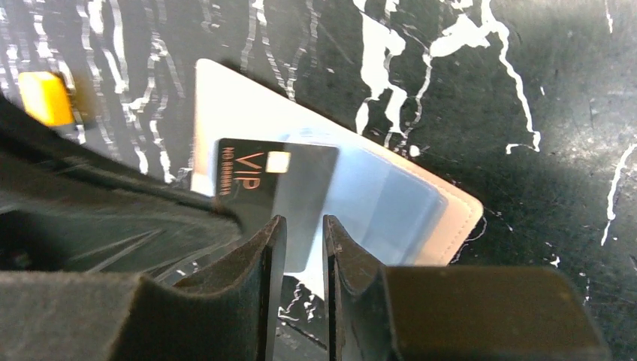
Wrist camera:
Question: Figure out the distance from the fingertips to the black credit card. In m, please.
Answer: roughly 0.024 m

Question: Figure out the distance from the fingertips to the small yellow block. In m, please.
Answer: roughly 0.291 m

